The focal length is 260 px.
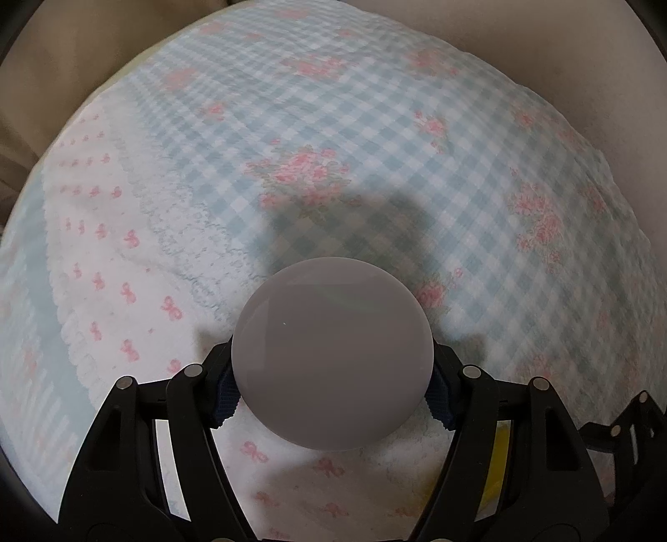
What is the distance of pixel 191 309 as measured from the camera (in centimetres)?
11.5

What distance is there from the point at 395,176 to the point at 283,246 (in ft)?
0.229

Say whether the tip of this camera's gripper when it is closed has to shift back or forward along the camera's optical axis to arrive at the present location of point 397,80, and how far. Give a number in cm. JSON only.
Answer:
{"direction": "forward", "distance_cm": 2.3}

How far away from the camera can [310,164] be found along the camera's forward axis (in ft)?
0.440

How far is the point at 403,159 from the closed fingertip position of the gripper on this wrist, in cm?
10.0

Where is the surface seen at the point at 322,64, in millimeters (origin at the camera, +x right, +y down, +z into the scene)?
(-9, -154, 160)

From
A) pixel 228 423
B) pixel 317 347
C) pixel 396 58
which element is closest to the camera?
pixel 317 347

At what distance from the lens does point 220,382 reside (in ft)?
0.229

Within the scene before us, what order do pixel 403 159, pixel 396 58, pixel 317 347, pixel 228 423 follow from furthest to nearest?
pixel 396 58 > pixel 403 159 > pixel 228 423 > pixel 317 347

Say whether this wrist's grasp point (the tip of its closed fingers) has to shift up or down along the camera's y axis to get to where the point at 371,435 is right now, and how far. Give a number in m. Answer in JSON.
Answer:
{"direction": "down", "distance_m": 0.020}

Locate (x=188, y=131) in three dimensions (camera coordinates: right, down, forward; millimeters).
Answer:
(-104, -92, 147)

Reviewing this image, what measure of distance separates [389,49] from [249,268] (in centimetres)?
21.5

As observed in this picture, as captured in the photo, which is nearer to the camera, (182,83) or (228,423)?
(228,423)

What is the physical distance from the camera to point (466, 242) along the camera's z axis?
0.120m

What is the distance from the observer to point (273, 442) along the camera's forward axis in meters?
0.097

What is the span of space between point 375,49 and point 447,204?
160 millimetres

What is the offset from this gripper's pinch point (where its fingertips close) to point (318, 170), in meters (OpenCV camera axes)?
(-0.007, -0.083, 0.002)

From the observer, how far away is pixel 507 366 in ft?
0.335

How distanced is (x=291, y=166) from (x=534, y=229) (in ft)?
0.495

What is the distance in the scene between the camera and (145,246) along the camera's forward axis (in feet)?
0.409

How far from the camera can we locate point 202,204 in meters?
0.130

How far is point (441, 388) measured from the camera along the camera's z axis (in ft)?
0.227

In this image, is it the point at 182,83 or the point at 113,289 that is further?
the point at 182,83

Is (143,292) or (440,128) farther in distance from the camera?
(440,128)

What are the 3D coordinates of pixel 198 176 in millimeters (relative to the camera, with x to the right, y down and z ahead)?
(-82, -50, 135)

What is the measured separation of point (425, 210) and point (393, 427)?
10.2cm

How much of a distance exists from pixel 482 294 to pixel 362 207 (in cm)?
7.5
